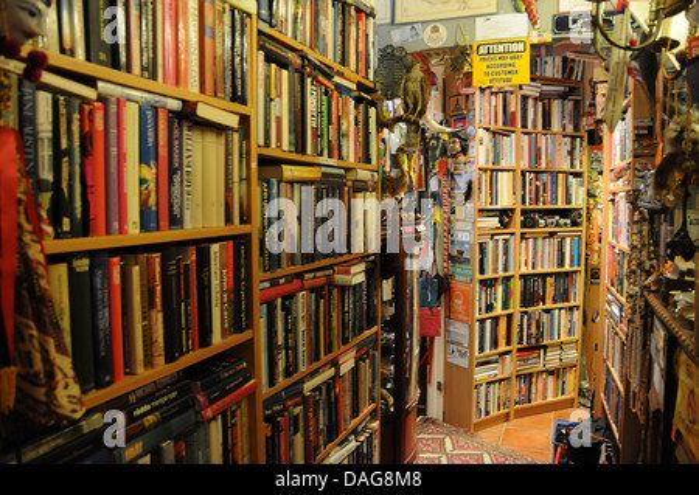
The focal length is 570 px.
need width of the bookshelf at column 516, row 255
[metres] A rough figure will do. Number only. 0.8
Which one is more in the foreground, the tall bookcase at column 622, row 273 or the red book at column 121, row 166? red book
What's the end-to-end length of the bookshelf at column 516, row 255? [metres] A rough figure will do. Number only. 2.0
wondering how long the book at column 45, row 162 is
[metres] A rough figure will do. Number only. 0.2
